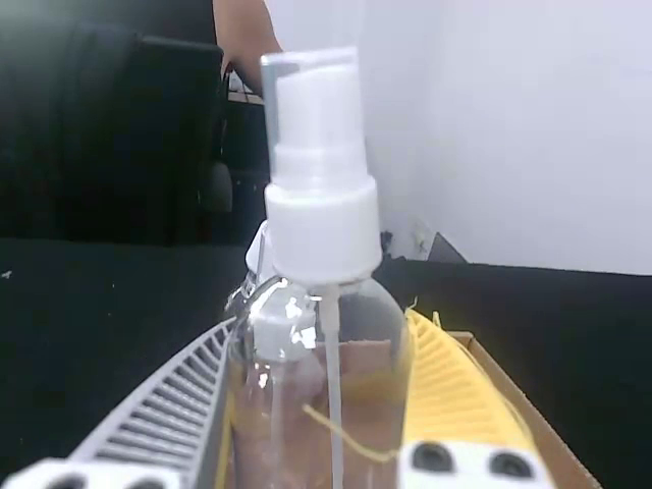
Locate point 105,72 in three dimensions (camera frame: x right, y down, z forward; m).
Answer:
(-0.247, -0.197, 0.553)

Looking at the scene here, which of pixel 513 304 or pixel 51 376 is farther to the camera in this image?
pixel 513 304

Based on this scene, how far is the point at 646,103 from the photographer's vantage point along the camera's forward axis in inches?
29.24

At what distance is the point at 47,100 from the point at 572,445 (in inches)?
24.51

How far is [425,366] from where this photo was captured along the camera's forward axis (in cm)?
10.5

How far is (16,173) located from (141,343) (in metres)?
0.414

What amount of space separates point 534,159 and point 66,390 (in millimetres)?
983

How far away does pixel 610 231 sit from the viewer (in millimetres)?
811

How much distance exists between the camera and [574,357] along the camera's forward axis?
1.256 ft

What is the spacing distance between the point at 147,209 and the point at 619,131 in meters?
0.789

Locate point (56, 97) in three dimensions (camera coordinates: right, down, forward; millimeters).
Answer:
(-305, -167, 553)

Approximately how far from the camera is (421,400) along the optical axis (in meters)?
0.096

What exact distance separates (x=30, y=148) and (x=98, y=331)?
377 mm

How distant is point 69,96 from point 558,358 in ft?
1.921

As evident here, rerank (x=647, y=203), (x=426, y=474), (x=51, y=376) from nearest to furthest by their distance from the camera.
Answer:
(x=426, y=474)
(x=51, y=376)
(x=647, y=203)

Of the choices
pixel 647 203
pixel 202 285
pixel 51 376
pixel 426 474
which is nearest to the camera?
pixel 426 474

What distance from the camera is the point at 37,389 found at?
0.265 metres

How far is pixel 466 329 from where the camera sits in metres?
0.394

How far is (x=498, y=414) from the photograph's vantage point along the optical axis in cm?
8.7

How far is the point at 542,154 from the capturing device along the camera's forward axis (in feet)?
3.171

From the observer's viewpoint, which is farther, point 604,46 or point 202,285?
point 604,46

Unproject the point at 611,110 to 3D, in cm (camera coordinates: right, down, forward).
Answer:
(52.1, -22.1, 80.6)

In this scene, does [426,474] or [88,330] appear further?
[88,330]
